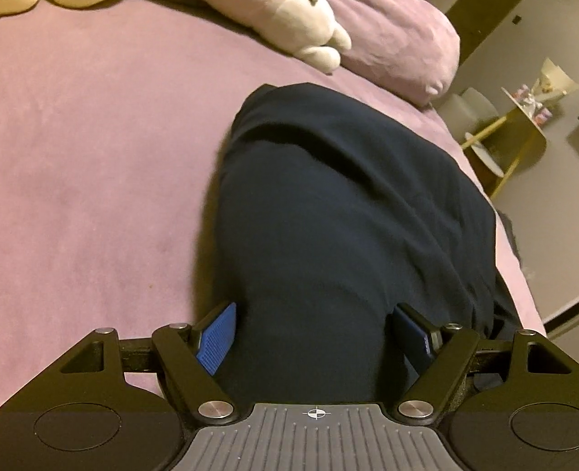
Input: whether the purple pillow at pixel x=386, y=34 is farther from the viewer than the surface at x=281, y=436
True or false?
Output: True.
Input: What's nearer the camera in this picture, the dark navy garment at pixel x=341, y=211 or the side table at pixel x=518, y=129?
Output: The dark navy garment.
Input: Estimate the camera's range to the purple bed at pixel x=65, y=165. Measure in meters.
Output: 0.224 meters.
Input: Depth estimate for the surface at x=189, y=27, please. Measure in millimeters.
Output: 464 millimeters.
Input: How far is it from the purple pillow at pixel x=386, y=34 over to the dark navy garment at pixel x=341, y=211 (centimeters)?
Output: 68.4 centimeters.
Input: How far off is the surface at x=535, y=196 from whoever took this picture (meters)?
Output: 1.691 meters.
